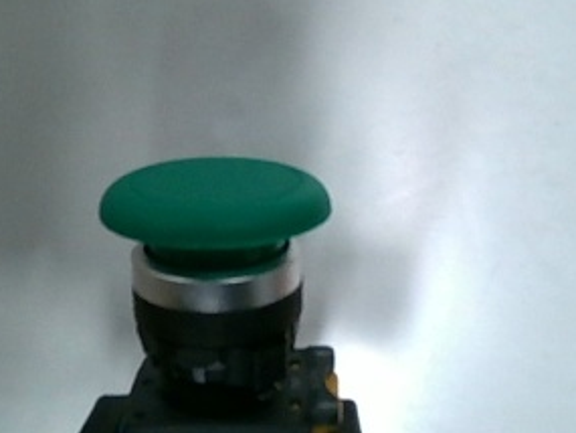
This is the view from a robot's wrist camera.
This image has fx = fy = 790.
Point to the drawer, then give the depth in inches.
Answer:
I can't tell, because I don't see any drawer.
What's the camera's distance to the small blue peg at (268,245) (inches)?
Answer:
This image doesn't seem to have a small blue peg in it.
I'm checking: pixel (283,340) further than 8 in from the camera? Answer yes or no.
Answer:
No
